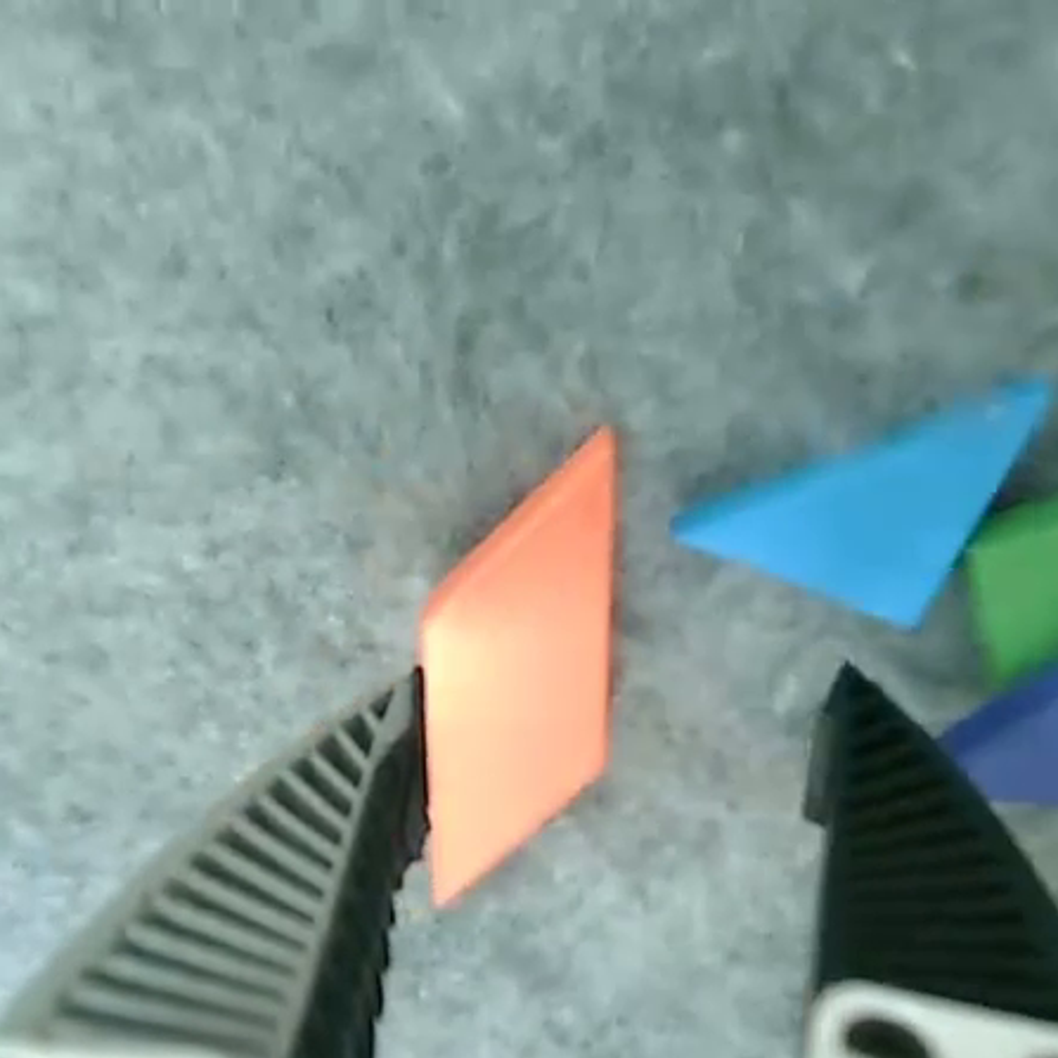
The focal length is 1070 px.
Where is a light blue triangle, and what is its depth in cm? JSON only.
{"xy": [874, 510], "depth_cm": 13.1}
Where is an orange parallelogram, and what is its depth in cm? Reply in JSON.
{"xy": [521, 666], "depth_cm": 13.6}
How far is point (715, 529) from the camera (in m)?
0.13
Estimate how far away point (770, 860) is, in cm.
15.9
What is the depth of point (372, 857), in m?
0.10
